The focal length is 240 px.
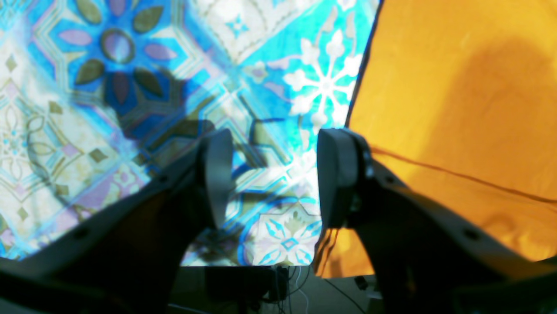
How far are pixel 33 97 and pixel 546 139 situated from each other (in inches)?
15.18

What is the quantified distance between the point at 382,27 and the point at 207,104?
12.4cm

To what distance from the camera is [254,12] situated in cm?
13.7

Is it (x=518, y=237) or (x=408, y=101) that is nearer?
(x=408, y=101)

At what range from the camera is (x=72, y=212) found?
155mm

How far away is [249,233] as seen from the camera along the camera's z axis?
18.9 cm

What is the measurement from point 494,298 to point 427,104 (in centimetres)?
16.5

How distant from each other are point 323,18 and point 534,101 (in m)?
0.19

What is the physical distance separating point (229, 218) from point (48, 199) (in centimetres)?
11.6

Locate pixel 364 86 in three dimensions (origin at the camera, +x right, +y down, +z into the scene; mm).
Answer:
(57, -51, 165)

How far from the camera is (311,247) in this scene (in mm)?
205

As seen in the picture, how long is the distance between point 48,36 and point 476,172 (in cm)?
31.6

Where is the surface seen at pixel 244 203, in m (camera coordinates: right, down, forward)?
(-0.029, 0.033, 0.179)

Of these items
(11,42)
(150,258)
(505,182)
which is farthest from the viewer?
(505,182)

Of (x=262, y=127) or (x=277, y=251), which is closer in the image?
(x=262, y=127)

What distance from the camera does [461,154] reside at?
19.8 cm

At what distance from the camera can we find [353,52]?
15.6cm

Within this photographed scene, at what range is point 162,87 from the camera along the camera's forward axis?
14.1cm

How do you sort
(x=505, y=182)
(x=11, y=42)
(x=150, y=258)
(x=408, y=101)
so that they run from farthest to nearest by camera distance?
(x=505, y=182)
(x=408, y=101)
(x=11, y=42)
(x=150, y=258)

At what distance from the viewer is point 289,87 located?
156mm

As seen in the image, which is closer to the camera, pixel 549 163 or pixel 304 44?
pixel 304 44

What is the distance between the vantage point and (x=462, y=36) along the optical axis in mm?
163

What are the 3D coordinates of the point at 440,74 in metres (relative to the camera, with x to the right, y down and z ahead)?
(0.115, -0.062, 0.170)
